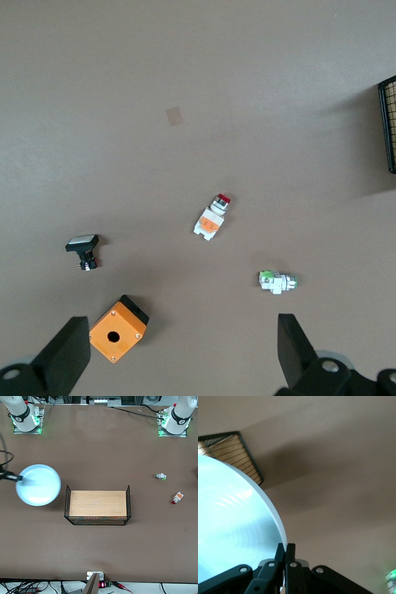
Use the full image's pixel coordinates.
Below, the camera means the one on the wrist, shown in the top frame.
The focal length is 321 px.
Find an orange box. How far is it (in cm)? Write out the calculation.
Position in the image: (117, 331)
Edge pixels: (103, 314), (134, 345)
Apparent size = sqrt((134 - 103)^2 + (345 - 314)^2) = 44 px
Actual size ≈ 7.7 cm
Distance = focal length * actual size / apparent size = 321 * 7.7 / 44 = 56.2 cm
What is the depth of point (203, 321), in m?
0.619
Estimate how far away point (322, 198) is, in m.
0.574
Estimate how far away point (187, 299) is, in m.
0.613
